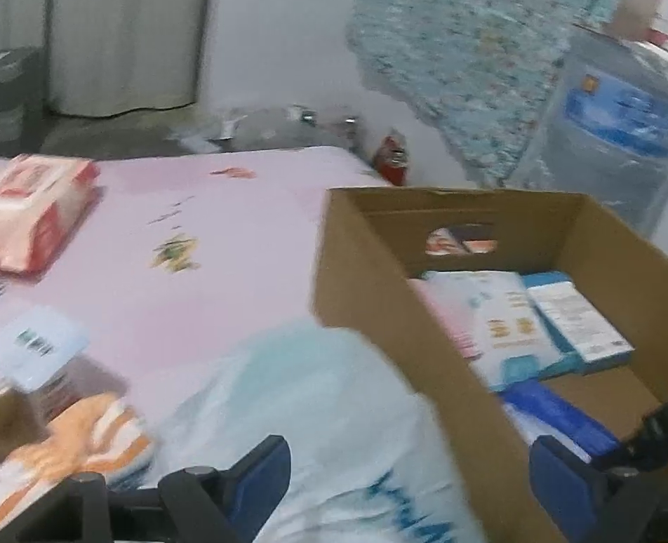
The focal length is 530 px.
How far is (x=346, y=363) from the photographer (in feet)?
0.837

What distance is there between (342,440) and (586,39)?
0.838 metres

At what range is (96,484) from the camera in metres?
0.090

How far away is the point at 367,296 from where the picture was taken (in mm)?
349

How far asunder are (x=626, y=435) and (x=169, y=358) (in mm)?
383

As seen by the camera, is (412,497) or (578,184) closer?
(412,497)

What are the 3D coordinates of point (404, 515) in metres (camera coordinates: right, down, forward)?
(0.028, 0.102, 0.200)

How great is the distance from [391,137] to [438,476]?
176.0 centimetres

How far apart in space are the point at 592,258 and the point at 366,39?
1.669 meters

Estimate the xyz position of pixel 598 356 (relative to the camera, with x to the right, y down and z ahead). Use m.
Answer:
(0.241, 0.076, 0.431)

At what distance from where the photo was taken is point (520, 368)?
1.337ft

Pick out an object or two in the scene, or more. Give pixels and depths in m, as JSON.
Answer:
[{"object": "orange striped cloth", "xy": [76, 455], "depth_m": 0.251}, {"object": "pale blue plastic bag", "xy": [335, 441], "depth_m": 0.219}, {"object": "tissue pack", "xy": [19, 217], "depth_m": 0.432}]

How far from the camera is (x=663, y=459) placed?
23.9 centimetres

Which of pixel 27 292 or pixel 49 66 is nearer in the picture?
pixel 27 292

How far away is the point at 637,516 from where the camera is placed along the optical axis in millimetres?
70

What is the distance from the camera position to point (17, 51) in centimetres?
160.1

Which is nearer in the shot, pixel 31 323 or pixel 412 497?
pixel 412 497

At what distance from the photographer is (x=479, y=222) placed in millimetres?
475
